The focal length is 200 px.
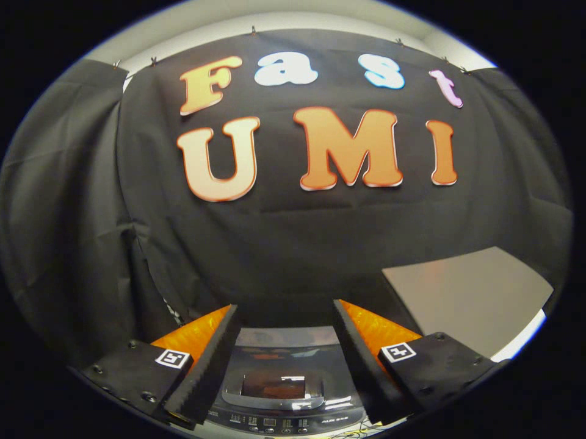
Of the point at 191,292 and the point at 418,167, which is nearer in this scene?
the point at 418,167

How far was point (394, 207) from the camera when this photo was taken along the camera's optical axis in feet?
2.156

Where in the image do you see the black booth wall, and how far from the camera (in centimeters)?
(278,244), 69.4 centimeters

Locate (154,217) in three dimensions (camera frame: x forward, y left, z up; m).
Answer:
(0.634, 0.542, 0.010)

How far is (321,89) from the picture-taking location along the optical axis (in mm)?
553

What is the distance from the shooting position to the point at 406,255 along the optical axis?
2.305ft

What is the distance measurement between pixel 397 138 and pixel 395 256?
0.522 meters

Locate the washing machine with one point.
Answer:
(284,384)

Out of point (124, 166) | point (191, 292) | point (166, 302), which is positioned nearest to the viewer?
point (124, 166)

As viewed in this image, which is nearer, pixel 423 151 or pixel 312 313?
pixel 423 151

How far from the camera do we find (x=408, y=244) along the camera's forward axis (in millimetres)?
692

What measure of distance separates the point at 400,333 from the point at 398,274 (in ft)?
1.080

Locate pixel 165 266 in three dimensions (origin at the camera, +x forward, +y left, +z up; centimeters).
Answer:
(66.0, 52.2, -22.2)

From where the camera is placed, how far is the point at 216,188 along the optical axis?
0.646 metres

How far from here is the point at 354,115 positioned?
1.877 ft

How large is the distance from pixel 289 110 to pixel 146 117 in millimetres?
633

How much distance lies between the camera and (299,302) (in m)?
0.754

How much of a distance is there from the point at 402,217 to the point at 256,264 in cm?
59.6

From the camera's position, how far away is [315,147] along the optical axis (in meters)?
0.599
